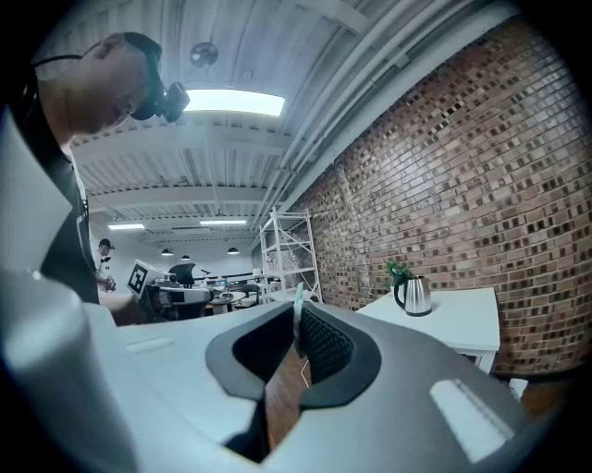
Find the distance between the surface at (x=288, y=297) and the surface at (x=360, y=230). It's about 4.9 feet.
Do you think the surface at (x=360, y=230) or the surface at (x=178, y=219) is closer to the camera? It's the surface at (x=360, y=230).
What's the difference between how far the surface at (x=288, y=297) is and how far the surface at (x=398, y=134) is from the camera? 4.0 feet.
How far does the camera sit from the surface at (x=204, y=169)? Maybe 7.4 feet.
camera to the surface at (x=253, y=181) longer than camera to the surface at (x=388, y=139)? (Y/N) Y.
